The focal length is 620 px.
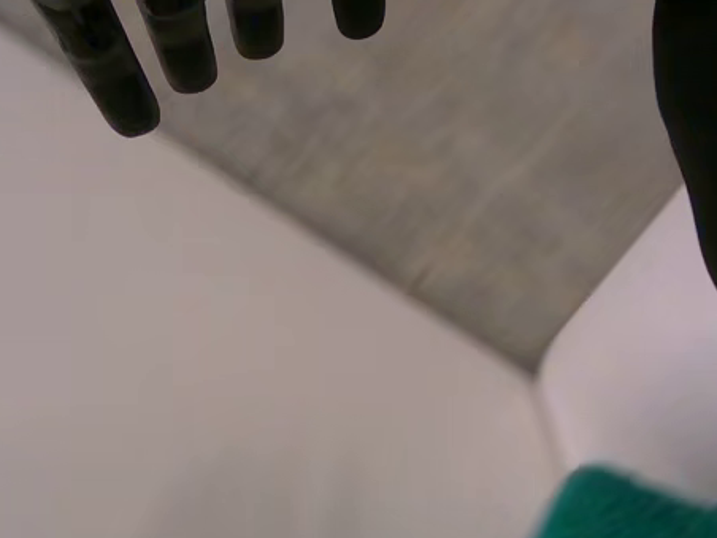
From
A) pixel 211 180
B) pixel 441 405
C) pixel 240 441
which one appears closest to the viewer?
pixel 240 441

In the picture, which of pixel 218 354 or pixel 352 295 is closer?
pixel 218 354

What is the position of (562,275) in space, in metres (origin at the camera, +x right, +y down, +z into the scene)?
(0.186, 0.006, 0.563)

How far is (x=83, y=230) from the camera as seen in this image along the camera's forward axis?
415mm

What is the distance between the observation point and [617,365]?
1.479 feet

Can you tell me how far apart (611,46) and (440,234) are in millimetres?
209

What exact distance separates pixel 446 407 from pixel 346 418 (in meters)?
0.095

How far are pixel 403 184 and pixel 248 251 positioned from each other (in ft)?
0.498

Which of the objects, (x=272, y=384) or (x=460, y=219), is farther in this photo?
(x=460, y=219)

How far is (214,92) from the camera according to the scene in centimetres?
54.5

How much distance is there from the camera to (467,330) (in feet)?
1.930

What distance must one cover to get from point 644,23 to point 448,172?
196mm

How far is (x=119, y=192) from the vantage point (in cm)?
46.9

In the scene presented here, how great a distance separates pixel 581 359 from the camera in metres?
0.506

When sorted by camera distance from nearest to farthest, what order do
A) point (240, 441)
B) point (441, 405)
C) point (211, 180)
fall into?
point (240, 441) < point (441, 405) < point (211, 180)

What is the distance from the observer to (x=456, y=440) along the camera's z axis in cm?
42.8

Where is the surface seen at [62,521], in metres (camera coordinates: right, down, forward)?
(-0.124, 0.106, 0.263)

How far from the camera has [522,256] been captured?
561 millimetres

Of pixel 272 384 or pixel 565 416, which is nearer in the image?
pixel 272 384

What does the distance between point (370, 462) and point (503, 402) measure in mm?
170

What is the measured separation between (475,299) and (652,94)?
23.0 cm

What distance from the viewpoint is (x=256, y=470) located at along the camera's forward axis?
1.088ft

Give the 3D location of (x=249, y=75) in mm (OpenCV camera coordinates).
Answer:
(-93, -166, 538)
